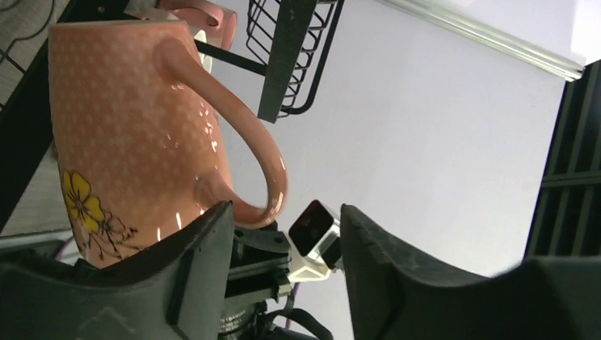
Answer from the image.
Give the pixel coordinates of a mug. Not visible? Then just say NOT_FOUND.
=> (134, 128)
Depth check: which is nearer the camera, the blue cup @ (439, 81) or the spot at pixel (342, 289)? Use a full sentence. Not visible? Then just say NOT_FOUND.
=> NOT_FOUND
